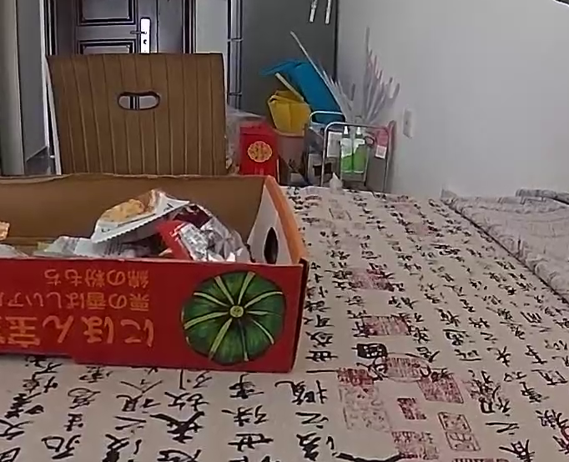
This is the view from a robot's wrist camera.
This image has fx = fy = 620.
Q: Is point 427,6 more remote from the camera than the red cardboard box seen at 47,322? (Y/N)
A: Y
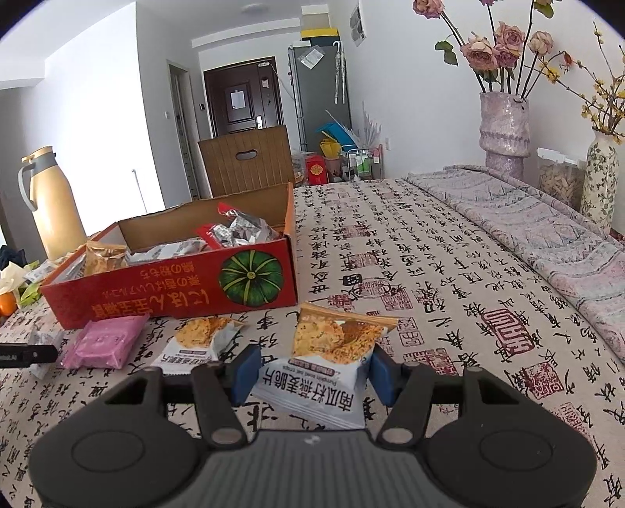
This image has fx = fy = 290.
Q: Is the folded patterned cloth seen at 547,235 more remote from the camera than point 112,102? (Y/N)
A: N
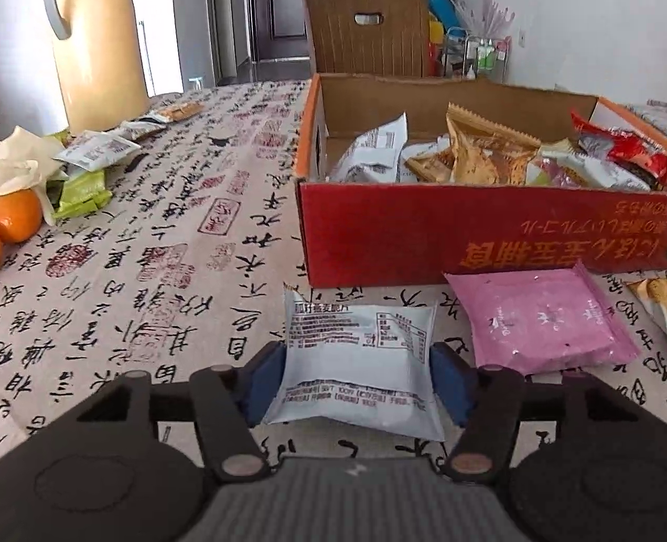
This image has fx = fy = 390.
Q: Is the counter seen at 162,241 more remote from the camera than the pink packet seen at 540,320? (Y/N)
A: Y
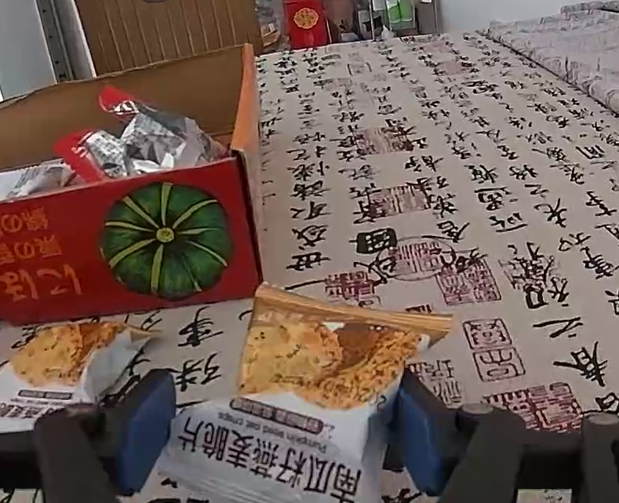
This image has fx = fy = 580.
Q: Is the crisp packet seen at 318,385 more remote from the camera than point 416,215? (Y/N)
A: N
